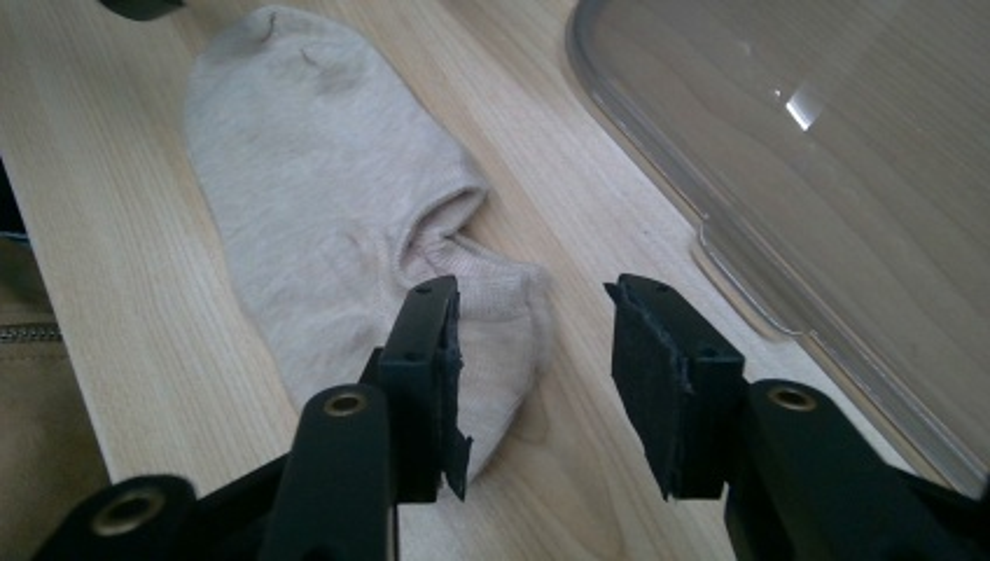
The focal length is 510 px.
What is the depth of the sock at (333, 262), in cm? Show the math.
Actual span ≈ 8.9 cm
Edges: (250, 316), (476, 171)
Span in pixels = √((476 − 250)² + (316 − 171)²) = 269 px
Depth = focal length × actual span ÷ span in pixels = 510 × 8.9 ÷ 269 = 16.9 cm
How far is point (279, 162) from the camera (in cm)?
18.4
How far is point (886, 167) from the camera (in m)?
0.162
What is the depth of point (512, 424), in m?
0.149
